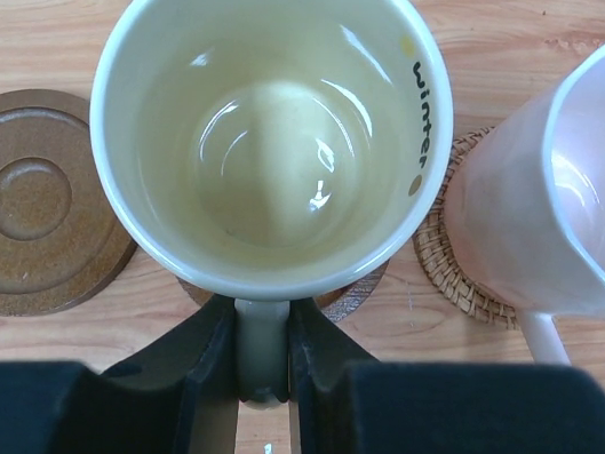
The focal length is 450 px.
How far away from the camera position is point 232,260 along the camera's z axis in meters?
0.120

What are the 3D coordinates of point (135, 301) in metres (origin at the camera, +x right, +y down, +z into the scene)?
(-0.080, 0.035, 0.208)

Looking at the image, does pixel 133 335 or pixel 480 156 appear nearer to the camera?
pixel 480 156

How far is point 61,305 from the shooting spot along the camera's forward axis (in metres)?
0.195

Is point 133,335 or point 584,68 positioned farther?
point 133,335

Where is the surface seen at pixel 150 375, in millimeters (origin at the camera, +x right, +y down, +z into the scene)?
(-24, 23, 69)

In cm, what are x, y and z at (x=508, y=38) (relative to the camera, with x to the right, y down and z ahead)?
(11.0, -10.1, 24.1)

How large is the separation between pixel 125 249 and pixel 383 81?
14.1cm

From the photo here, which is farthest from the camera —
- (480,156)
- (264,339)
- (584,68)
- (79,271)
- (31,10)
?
(31,10)

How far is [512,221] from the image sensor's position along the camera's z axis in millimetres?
145

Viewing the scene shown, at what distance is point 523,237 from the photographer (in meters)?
0.142

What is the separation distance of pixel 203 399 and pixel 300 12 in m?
0.098

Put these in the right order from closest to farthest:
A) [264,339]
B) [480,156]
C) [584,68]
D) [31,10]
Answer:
[264,339] < [584,68] < [480,156] < [31,10]

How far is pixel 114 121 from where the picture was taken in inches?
3.98

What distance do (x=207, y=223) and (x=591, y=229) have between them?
0.587 feet

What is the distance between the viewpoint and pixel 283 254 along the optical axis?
14.0cm

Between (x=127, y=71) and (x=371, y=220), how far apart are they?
7.1 cm

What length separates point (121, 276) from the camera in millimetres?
210

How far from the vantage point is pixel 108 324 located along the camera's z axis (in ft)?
0.676

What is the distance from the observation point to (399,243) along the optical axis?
0.095 metres

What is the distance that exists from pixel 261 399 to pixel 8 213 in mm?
164

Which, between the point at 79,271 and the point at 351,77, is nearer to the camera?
the point at 351,77

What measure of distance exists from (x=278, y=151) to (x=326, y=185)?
1.9 centimetres
